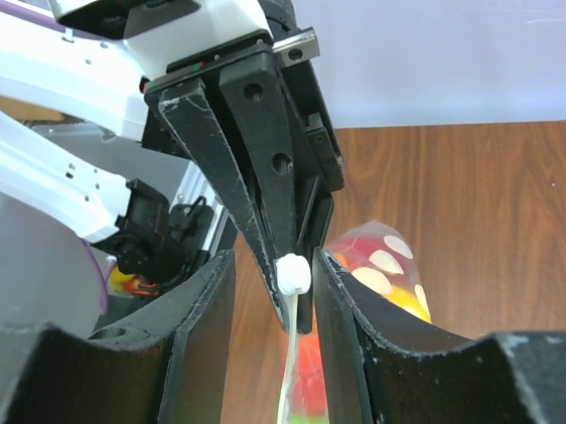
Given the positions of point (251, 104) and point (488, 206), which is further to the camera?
point (488, 206)

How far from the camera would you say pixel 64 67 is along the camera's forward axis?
0.252 metres

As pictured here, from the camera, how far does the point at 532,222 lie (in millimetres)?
440

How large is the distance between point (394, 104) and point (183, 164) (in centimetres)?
34.5

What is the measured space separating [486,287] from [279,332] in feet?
0.753

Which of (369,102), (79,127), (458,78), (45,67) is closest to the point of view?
(45,67)

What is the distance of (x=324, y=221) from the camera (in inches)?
8.51

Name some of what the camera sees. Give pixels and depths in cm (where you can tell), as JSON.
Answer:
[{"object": "bag", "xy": [390, 272]}, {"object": "slider", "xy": [292, 274], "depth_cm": 17.1}]

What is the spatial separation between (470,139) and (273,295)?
0.443 meters

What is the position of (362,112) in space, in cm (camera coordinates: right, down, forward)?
(12.1, -15.2, 60.6)

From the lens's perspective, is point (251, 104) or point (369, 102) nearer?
point (251, 104)

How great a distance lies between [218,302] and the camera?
103 mm

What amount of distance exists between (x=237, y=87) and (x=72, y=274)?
54.8 cm

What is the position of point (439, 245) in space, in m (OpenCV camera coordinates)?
(0.180, 0.038, 0.458)

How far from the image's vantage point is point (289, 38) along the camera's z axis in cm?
16.6

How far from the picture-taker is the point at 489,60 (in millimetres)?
492

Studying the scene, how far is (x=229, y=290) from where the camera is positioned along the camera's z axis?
0.125 m

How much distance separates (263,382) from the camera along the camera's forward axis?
1.414ft
